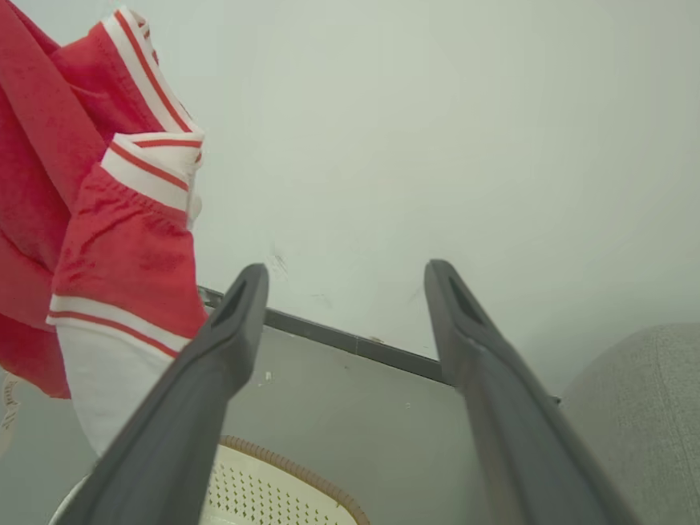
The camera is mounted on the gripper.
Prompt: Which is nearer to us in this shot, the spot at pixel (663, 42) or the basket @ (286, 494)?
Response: the spot at pixel (663, 42)

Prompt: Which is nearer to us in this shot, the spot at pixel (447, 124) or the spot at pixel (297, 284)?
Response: the spot at pixel (447, 124)

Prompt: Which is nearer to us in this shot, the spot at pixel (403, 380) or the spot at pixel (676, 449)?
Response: the spot at pixel (676, 449)

